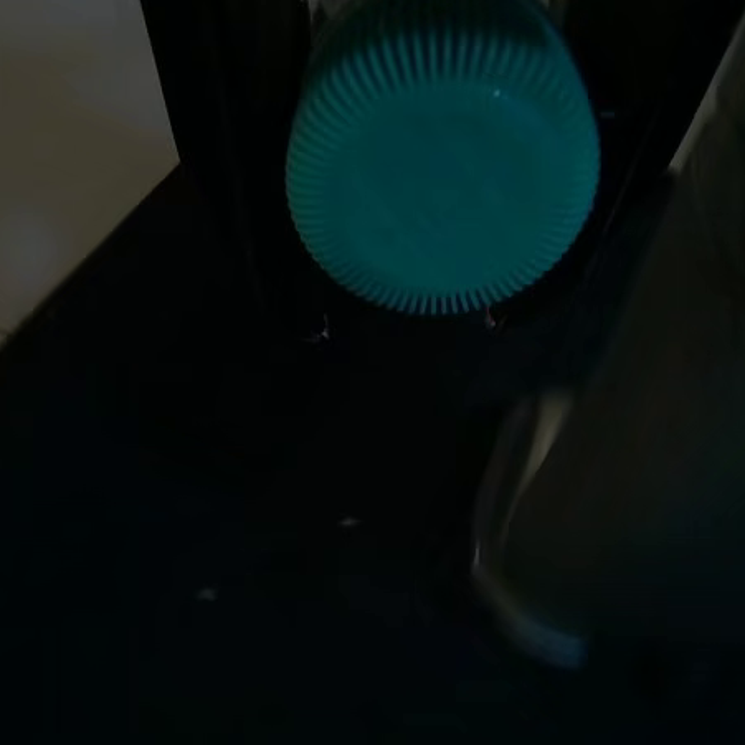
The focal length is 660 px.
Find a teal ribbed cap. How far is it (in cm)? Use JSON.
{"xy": [443, 151], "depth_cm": 6.5}
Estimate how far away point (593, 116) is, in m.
0.070
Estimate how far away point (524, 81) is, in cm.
6.2
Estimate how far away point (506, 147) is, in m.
0.065
